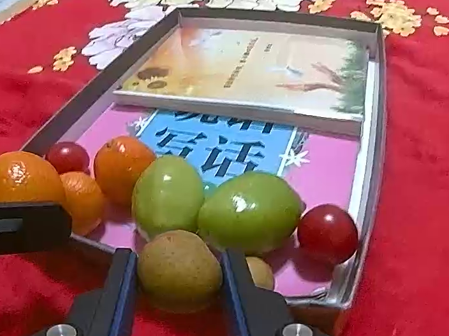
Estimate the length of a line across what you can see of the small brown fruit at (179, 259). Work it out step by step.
Actual span ≈ 2.5 cm
Edge pixels: (179, 230), (179, 313)
Apparent span = 313 - 230 = 83 px
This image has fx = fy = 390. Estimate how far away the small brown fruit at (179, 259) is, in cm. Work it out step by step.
Depth = focal length · actual span / apparent span = 390 · 2.5 / 83 = 11.7 cm
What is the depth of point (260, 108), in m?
0.281
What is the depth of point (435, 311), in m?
0.152
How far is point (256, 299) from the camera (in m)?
0.091
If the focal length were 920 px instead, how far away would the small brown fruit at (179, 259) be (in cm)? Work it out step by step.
Depth = focal length · actual span / apparent span = 920 · 2.5 / 83 = 27.7 cm
